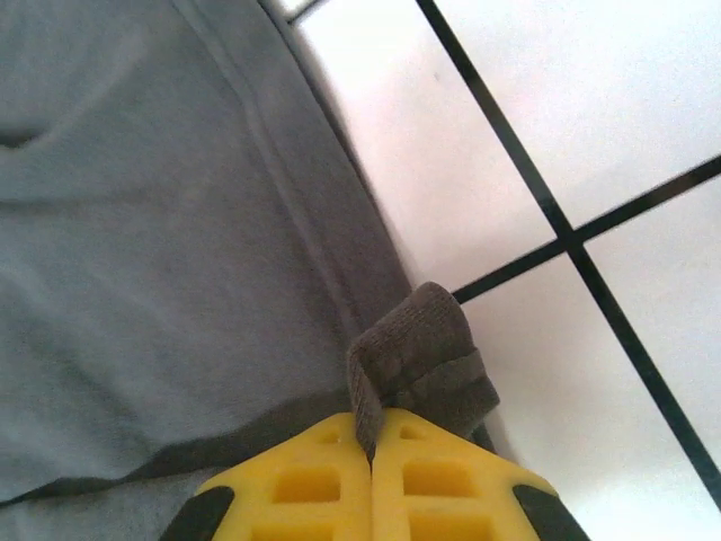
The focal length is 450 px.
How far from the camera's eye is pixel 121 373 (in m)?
0.152

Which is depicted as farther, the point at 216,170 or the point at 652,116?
the point at 216,170

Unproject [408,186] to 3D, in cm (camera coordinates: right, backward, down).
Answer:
(1.3, -12.2, -2.4)

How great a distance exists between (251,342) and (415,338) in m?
0.055

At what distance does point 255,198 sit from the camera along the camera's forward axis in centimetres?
13.7

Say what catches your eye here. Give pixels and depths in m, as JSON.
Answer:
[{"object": "shirt", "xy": [135, 225], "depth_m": 0.152}]

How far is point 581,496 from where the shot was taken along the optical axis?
0.334ft

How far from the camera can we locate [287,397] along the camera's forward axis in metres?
0.130

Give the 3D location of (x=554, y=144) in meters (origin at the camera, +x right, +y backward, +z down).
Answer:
(0.048, -0.108, -0.032)

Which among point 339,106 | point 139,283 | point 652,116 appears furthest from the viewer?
point 139,283

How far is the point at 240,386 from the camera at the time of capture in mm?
135

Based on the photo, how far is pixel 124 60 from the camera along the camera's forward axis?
0.161m

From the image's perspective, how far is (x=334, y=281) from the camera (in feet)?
0.407

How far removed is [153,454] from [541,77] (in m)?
0.161

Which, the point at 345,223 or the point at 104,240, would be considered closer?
the point at 345,223

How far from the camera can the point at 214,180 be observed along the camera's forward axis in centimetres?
14.3

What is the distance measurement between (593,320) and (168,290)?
12.6cm

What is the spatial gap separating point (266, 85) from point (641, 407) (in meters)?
0.134
